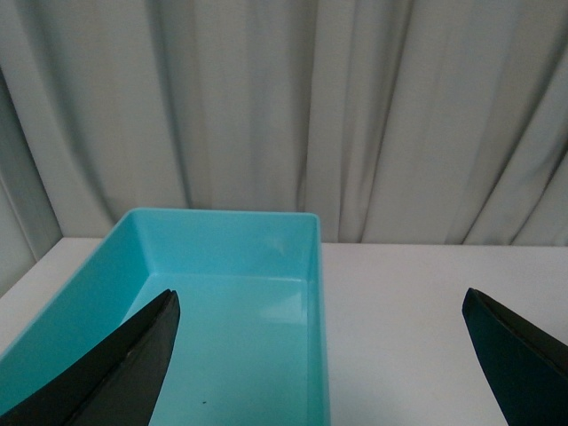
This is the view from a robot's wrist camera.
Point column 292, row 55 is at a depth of 41 centimetres.
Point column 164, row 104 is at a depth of 43 centimetres.
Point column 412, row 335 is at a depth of 40 centimetres.
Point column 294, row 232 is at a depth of 44 centimetres.
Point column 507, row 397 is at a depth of 8 centimetres.
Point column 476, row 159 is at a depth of 48 centimetres.
